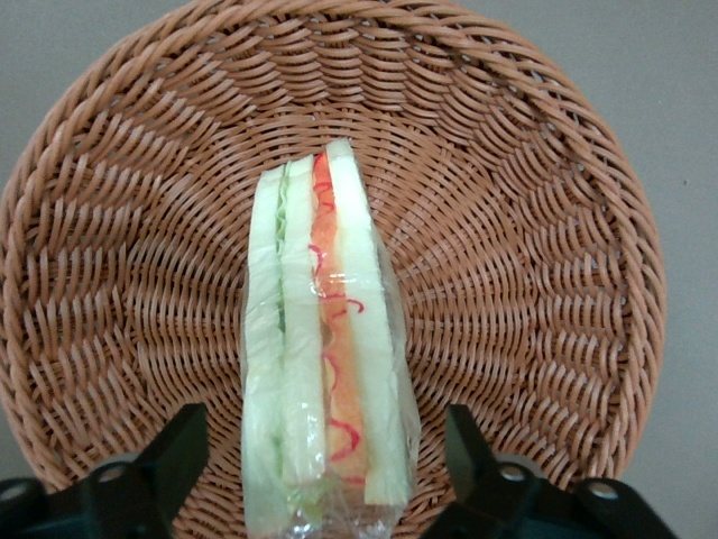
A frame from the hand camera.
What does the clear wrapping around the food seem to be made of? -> Thin clear plastic
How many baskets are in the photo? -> There is one basket.
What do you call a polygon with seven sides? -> A heptagon
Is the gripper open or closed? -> The gripper is open.
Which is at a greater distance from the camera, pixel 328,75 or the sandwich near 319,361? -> pixel 328,75
